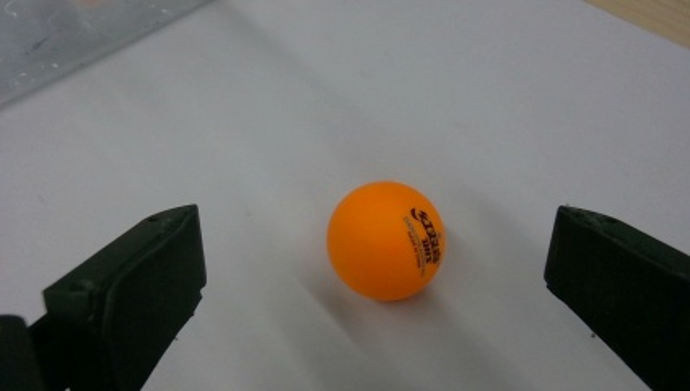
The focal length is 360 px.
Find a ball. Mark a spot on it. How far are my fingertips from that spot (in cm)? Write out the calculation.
Where the fingertips would meet: at (372, 215), depth ~ 11.2 cm
Ball: at (388, 240), depth ~ 10.3 cm
Ahead = object depth - fingertip depth = 10.3 - 11.2 = -0.9 cm
Right of the fingertips ~ 0.4 cm
Down from the fingertips ~ 0.7 cm
Total distance = sqrt(ahead**2 + right**2 + down**2) = sqrt((-0.9)**2 + 0.4**2 + 0.7**2) = 1.2 cm
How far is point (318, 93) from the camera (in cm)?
18.0
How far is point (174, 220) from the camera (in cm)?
7.8
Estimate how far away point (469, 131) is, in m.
0.17
